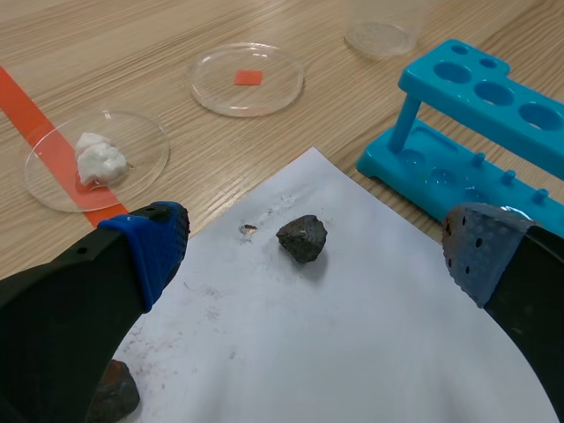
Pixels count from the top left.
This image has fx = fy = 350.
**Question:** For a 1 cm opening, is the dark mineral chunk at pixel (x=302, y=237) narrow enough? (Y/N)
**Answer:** N

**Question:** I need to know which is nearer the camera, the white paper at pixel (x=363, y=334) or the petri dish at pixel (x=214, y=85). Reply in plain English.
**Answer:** Going with the white paper.

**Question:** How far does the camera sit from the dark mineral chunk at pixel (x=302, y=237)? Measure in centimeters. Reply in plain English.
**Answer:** Its depth is about 17.6 cm.

